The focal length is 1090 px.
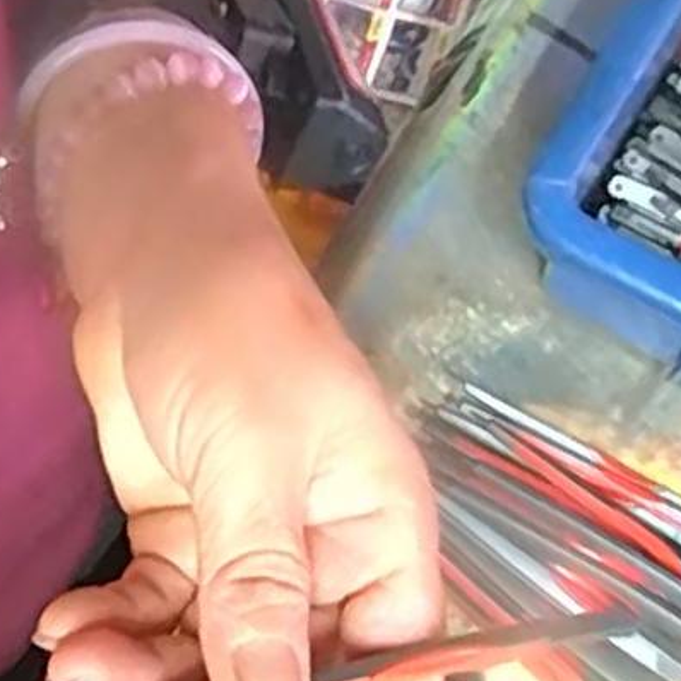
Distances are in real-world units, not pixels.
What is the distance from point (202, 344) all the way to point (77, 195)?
6.8 cm

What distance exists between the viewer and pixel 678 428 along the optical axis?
1.151ft

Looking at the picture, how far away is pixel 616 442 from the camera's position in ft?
1.144

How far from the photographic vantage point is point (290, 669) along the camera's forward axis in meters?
0.202

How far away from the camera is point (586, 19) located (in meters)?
0.396

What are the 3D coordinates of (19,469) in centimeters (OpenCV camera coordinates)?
(-10.4, 4.3, 35.3)

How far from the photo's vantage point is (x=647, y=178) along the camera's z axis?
1.096ft

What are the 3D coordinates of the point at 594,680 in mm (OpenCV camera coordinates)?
(77, 103, 318)

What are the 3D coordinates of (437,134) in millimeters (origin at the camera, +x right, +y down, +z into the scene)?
(34, -70, 385)

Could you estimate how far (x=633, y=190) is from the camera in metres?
0.336

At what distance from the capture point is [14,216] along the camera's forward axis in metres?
0.285

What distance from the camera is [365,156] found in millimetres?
322

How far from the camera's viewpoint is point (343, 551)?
0.747 ft
